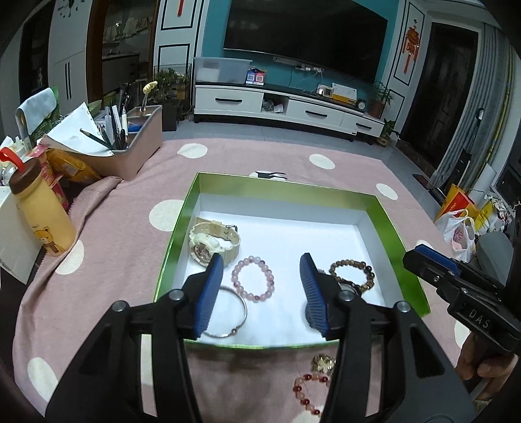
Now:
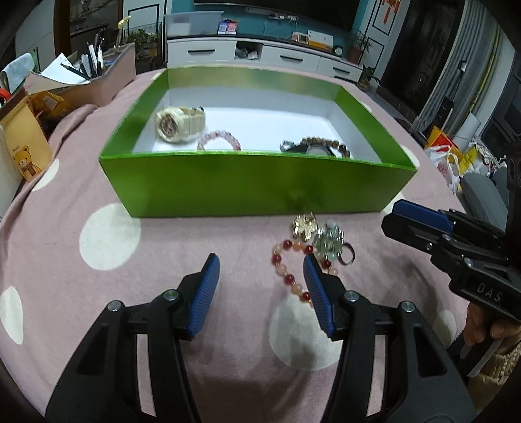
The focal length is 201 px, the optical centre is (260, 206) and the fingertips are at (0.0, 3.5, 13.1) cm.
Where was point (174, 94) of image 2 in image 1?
[205, 199]
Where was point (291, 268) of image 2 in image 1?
[308, 394]
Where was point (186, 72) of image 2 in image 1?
[220, 181]
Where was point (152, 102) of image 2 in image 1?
[187, 216]
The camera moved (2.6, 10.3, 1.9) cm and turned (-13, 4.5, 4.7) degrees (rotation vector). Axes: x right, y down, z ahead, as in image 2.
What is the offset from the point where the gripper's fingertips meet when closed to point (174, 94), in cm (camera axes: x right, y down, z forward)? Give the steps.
Same point in image 1: (205, 199)
Lens distortion: too large to triangulate
Depth by eye ~ 24.7 cm
Right of the camera ~ -13.0 cm
Down from the camera ~ -16.8 cm
From the fingertips = (right, down, depth) - fingertips = (-13.0, -16.8, 24.7) - (0.0, 3.5, 13.1) = (-13.0, -20.3, 11.6) cm
Between the fingers? no
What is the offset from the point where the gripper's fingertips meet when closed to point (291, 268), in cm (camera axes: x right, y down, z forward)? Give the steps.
Same point in image 1: (308, 394)
Lens distortion: too large to triangulate
Depth by eye ~ 15.7 cm
Right of the camera ~ 2.5 cm
Down from the camera ~ 5.1 cm
From the fingertips = (right, down, depth) - fingertips = (2.5, 5.1, 15.7) - (0.0, 3.5, 13.1) = (2.5, 1.6, 2.6) cm
Between the fingers? no
